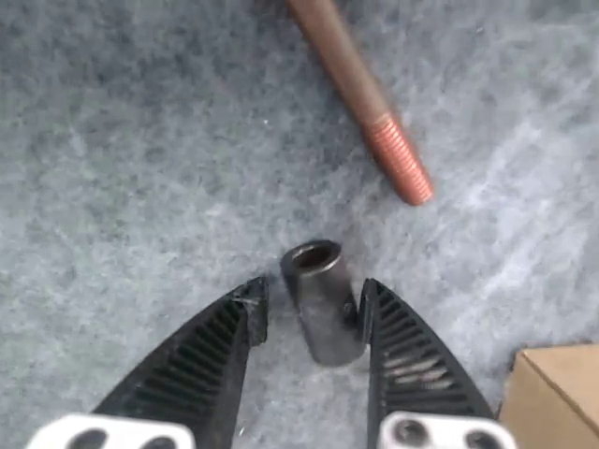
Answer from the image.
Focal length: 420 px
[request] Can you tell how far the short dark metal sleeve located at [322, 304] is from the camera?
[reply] 12.0 centimeters
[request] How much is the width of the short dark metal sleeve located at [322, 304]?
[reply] 1.8 centimeters
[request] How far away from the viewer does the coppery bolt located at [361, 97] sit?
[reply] 11.2 centimeters
